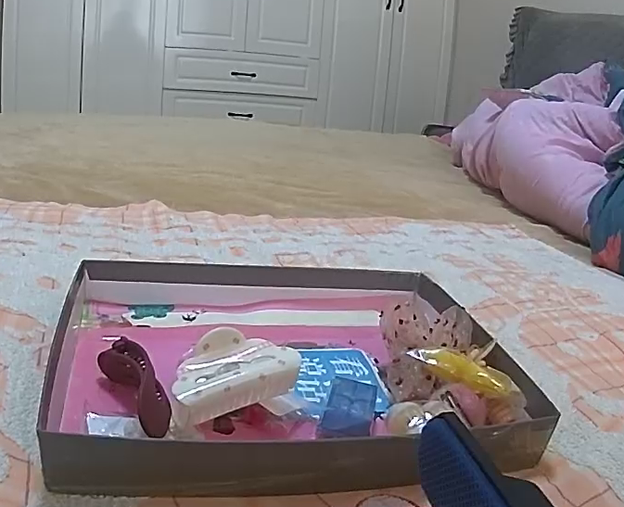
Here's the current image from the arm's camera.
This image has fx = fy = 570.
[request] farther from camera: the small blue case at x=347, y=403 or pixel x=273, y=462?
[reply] The small blue case at x=347, y=403
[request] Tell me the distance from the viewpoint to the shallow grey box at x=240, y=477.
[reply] 270 mm
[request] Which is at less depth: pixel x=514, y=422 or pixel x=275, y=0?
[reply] Pixel x=514, y=422
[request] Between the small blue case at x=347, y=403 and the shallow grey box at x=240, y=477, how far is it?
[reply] 85 mm
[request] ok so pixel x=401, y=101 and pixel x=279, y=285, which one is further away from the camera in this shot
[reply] Pixel x=401, y=101
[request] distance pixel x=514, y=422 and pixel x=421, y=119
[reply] 2960 mm
